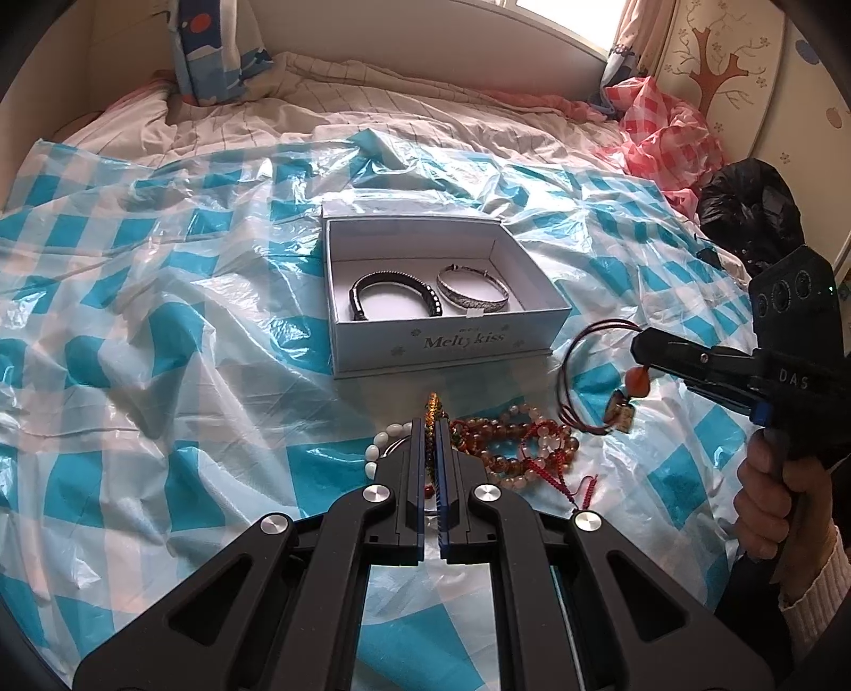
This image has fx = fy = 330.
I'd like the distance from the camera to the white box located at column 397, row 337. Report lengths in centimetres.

21 centimetres

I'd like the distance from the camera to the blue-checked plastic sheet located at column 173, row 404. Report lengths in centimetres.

16 centimetres

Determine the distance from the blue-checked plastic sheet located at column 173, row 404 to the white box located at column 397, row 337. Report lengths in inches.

6 inches

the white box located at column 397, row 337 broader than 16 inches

No

